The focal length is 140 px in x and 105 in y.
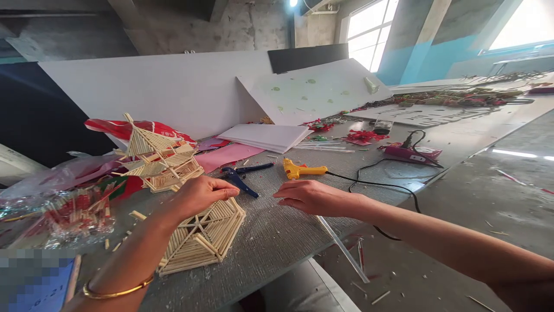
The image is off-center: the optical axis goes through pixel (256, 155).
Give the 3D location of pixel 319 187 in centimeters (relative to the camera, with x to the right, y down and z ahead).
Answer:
(10.6, 7.1, 22.8)

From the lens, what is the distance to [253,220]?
28.3cm

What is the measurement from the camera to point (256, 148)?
612 mm

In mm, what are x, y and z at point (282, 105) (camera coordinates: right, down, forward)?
(170, -418, 872)

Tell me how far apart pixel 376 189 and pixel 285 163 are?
8.86 inches

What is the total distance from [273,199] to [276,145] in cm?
35.6

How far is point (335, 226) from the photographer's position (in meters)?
0.243

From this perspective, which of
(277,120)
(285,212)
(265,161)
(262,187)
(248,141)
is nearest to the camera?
(285,212)

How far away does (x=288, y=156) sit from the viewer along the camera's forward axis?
509mm

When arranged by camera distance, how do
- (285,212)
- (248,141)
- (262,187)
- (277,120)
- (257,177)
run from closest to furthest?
(285,212) → (262,187) → (257,177) → (248,141) → (277,120)

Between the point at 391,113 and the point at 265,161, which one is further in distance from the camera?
the point at 391,113

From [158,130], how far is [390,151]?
0.824 metres

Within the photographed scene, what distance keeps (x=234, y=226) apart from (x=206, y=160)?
0.371 metres

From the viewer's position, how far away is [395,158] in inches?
15.53

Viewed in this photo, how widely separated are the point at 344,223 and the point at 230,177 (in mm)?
307

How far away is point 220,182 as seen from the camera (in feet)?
0.756

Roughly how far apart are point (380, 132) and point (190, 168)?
0.794 metres

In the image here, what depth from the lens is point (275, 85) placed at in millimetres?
930

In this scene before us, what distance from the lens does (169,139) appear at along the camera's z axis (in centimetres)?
40.9

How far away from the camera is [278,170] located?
16.92 inches

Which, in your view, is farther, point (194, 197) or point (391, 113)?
point (391, 113)

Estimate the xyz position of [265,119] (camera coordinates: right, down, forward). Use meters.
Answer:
(0.066, -0.331, 0.953)

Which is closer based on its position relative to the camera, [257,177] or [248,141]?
[257,177]
